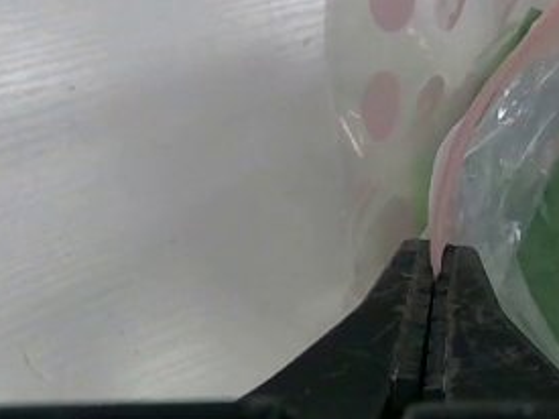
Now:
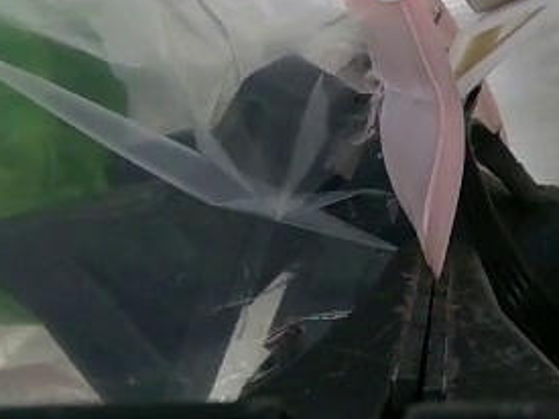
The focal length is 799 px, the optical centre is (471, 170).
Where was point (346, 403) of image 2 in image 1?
on the gripper
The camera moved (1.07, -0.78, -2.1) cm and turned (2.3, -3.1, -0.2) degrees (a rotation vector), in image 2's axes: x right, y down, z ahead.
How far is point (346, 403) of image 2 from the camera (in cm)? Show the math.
Same point in image 1: it moves with the camera, so can't triangulate
Estimated depth ≈ 7.6 cm
